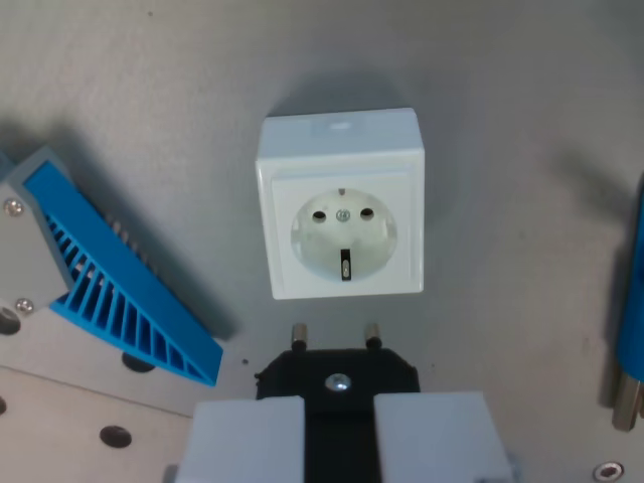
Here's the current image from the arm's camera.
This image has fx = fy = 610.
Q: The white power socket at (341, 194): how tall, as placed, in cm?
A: around 5.0 cm
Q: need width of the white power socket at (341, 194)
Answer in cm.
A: around 5.8 cm
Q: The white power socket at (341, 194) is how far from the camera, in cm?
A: around 22.4 cm
